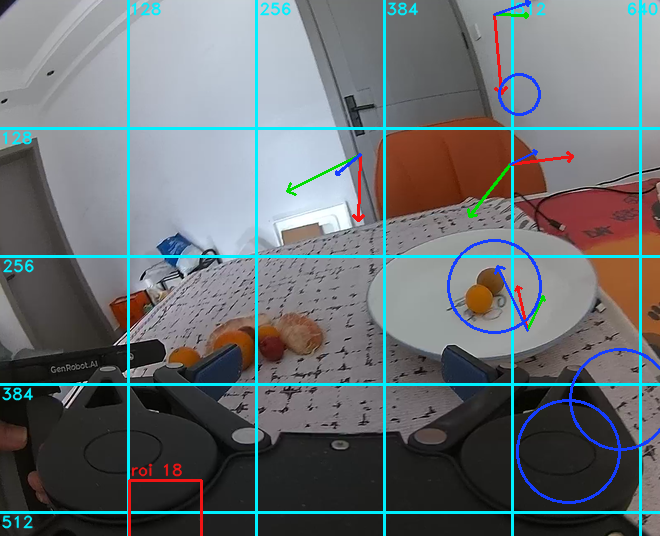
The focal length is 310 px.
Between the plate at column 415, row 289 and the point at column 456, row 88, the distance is 1.637 meters.
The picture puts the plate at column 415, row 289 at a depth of 0.299 meters.
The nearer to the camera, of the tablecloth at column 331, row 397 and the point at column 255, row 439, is the point at column 255, row 439.
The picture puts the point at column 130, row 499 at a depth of 0.032 meters.
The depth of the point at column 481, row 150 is 0.735 meters.
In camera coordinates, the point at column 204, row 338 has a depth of 0.364 meters.
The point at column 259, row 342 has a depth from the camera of 0.303 meters.
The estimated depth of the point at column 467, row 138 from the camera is 0.748 meters.
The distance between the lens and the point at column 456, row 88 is 1.416 meters.
